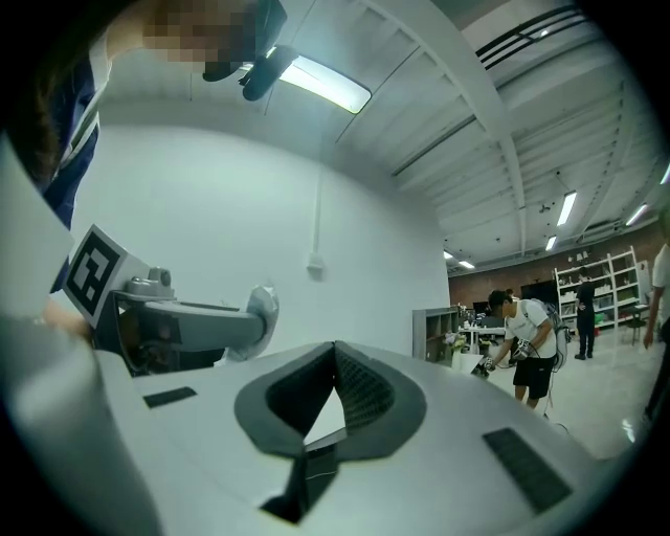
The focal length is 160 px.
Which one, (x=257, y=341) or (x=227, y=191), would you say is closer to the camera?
(x=257, y=341)

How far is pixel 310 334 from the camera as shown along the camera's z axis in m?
0.85

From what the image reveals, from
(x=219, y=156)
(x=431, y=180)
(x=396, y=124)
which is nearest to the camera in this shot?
(x=219, y=156)

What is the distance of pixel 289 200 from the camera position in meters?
0.96

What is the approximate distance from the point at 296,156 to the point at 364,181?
0.67 m

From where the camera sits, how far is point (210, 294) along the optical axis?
0.64 metres

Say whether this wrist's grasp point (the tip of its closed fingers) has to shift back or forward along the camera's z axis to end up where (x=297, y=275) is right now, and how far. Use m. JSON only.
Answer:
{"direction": "forward", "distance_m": 0.785}

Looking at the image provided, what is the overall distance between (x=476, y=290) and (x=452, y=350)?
425.7 centimetres

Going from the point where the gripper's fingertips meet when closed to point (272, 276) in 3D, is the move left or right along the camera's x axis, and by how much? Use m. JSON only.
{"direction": "left", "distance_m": 0.323}

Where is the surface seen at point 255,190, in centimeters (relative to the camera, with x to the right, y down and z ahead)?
(-47.8, -46.6, 85.4)

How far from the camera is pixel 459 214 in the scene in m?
2.29

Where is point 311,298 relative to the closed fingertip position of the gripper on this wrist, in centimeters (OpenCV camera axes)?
(-12.5, 13.9, 79.6)

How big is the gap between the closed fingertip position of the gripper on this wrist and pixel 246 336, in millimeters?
69

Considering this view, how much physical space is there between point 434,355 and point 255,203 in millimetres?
2094

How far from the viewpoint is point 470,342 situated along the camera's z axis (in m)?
2.87

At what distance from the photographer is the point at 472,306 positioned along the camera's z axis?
12.886 ft

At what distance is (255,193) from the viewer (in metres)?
0.85

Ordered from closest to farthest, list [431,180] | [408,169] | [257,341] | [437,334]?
1. [257,341]
2. [437,334]
3. [408,169]
4. [431,180]

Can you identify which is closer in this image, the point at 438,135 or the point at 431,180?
the point at 438,135

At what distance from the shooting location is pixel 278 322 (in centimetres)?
78.1

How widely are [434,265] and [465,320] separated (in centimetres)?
266.0

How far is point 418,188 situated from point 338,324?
2.10m

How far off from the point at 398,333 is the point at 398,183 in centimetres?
163.4

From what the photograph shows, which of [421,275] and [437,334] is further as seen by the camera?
[421,275]

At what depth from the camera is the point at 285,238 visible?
2.935ft

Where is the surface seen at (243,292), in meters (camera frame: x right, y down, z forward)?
(-0.455, 0.134, 0.724)

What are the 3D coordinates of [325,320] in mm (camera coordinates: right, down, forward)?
(-54, 330, 917)
